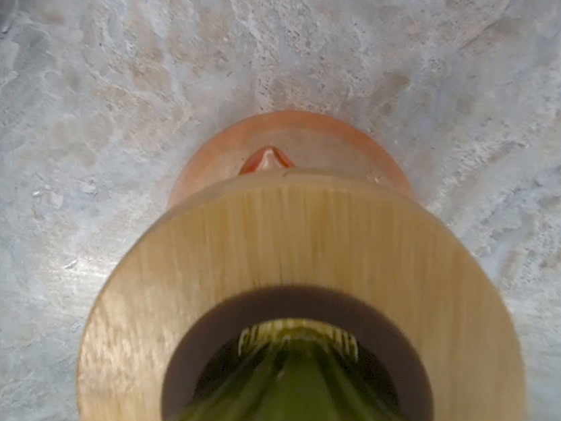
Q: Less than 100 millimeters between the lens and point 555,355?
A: No.
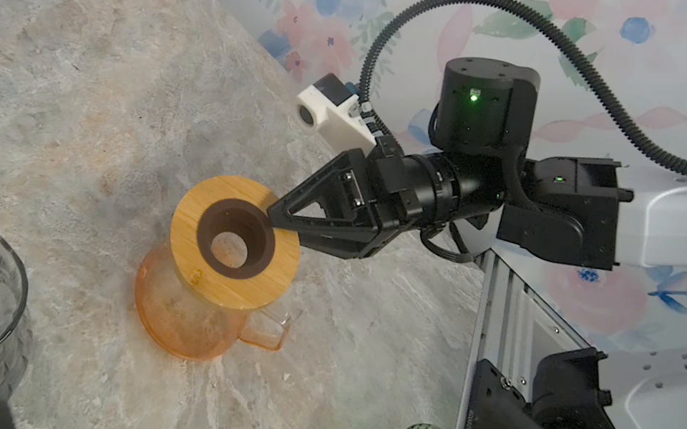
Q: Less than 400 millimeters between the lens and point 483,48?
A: No.
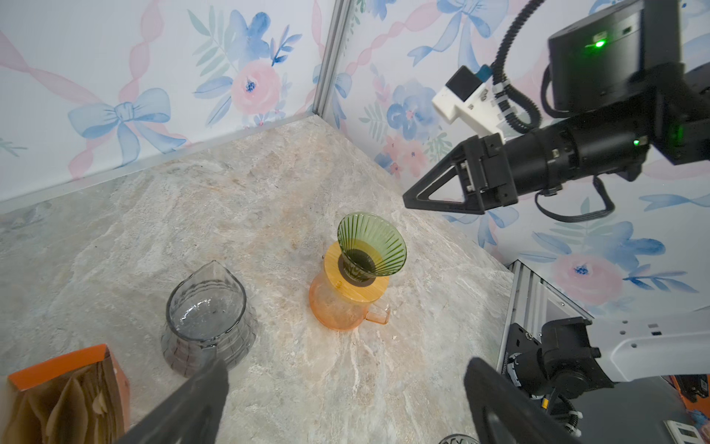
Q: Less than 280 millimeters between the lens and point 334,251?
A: No.
